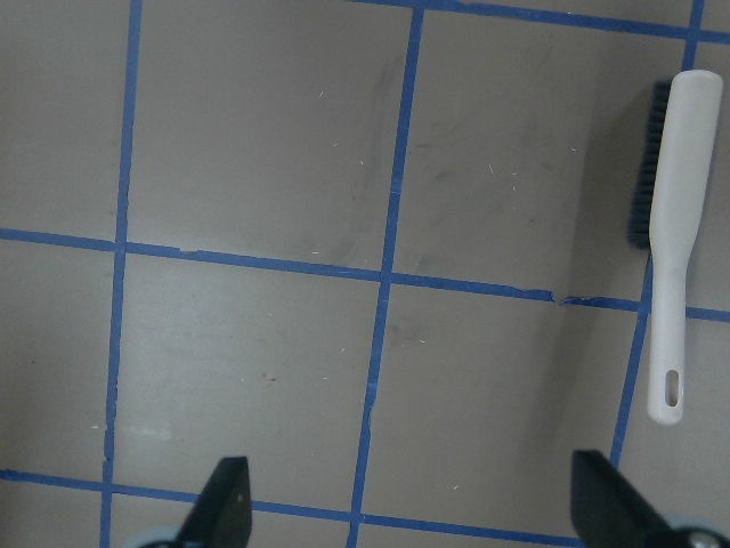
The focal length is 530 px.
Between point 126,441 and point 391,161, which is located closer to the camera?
point 391,161

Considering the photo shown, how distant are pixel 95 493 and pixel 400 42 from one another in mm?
512

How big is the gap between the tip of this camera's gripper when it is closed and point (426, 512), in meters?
0.40

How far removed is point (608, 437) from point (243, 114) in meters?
0.45

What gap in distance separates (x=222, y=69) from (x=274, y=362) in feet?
0.87

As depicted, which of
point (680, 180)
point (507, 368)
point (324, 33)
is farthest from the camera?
point (507, 368)

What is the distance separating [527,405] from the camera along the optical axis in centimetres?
49.6

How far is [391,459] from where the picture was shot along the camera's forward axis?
1.661 feet

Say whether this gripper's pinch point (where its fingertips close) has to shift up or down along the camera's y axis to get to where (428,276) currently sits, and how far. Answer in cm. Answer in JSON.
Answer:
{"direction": "up", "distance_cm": 5.7}

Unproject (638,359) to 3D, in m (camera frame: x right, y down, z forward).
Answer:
(0.251, 0.077, 0.488)

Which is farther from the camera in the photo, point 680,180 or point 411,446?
point 411,446

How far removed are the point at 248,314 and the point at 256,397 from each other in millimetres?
80

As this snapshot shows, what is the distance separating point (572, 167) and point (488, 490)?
0.31 metres

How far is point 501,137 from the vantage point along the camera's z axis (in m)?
0.46

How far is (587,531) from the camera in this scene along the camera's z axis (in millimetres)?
134

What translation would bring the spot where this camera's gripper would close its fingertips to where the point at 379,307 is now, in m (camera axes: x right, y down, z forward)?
(-0.001, -0.029, 0.325)

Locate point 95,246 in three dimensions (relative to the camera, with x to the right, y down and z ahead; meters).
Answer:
(-0.248, -0.027, 0.482)

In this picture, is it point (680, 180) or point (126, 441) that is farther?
point (126, 441)

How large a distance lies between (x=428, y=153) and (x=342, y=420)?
0.26m

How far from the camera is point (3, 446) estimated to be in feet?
1.68

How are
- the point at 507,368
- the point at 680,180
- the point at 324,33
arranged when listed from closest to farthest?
the point at 680,180
the point at 324,33
the point at 507,368

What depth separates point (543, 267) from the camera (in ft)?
1.57

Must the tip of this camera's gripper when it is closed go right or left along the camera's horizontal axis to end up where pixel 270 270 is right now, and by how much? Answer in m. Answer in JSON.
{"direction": "left", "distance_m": 0.099}

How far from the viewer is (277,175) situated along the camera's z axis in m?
0.47

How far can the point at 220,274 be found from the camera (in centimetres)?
48.4

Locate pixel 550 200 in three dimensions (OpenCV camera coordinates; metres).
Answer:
(0.163, -0.067, 0.469)

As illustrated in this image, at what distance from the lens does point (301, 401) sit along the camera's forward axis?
500 millimetres
